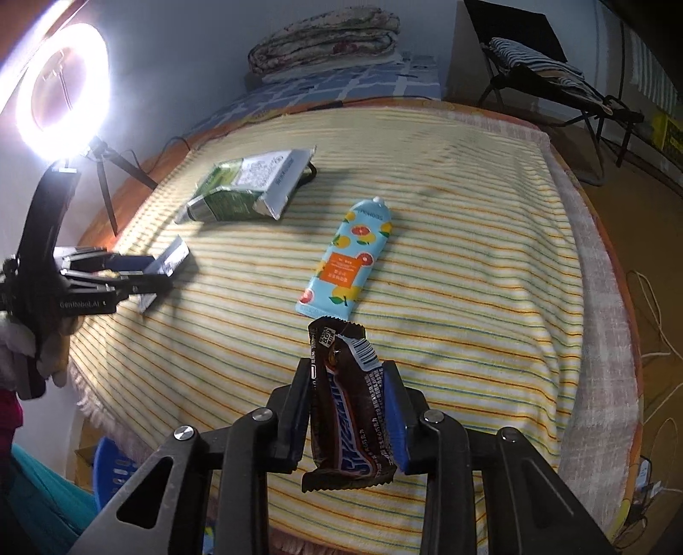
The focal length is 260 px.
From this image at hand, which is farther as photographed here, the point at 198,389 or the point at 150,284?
the point at 150,284

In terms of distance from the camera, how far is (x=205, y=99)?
845mm

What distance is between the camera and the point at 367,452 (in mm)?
95

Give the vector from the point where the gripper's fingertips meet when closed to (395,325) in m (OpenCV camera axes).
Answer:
(0.030, -0.018, 0.024)

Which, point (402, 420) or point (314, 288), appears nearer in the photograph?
point (402, 420)

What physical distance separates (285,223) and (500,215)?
0.186 m

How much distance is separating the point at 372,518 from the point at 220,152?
496 millimetres

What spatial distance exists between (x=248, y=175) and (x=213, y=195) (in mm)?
40

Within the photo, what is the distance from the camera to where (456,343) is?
5.52 inches

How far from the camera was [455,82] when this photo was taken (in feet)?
3.742

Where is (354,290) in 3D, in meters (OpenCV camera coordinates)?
(0.007, -0.002, 0.168)

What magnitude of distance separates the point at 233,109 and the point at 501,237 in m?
1.060

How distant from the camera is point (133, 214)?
376 mm

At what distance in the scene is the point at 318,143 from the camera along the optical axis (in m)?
0.297

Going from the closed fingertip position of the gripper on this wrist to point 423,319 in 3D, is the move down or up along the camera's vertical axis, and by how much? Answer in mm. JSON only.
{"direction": "up", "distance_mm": 21}

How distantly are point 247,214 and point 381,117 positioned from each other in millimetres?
247

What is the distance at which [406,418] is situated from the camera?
7.6cm

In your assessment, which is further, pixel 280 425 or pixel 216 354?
pixel 216 354

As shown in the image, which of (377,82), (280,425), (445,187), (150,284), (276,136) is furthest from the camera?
(377,82)

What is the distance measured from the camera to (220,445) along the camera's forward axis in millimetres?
66

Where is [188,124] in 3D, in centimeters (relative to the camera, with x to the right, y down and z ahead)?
(-67.4, -73.7, 82.0)

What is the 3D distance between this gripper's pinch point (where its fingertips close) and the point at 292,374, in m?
0.039

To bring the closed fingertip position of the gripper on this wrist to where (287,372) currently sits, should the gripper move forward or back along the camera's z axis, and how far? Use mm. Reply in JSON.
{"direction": "forward", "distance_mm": 21}

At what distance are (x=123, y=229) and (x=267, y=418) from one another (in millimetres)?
509

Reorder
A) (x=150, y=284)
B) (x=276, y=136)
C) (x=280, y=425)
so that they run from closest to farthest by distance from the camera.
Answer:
(x=280, y=425) < (x=150, y=284) < (x=276, y=136)

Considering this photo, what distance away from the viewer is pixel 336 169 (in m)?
0.254

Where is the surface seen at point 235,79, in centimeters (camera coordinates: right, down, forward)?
(-56.2, -111.9, 94.1)
